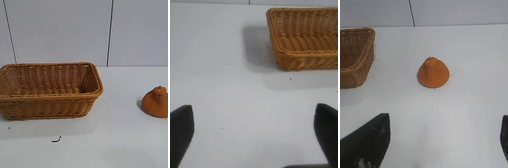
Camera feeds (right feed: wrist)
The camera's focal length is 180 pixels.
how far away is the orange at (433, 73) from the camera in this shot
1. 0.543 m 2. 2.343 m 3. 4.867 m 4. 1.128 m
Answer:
1
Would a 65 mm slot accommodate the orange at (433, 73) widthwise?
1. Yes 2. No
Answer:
2
